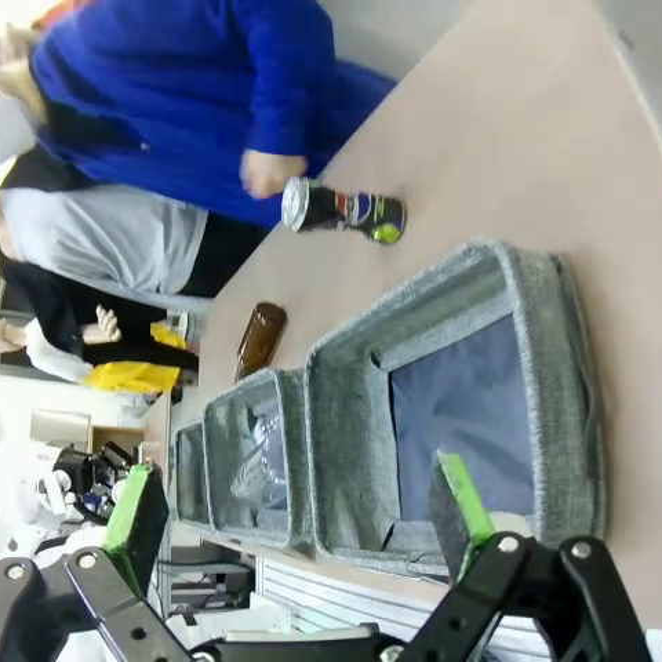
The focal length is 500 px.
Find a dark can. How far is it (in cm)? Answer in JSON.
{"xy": [315, 206], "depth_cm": 50.0}
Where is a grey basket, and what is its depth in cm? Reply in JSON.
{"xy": [493, 282], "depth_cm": 37.6}
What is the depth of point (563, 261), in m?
0.337
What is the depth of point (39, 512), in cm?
83.7
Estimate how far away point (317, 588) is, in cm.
89.2
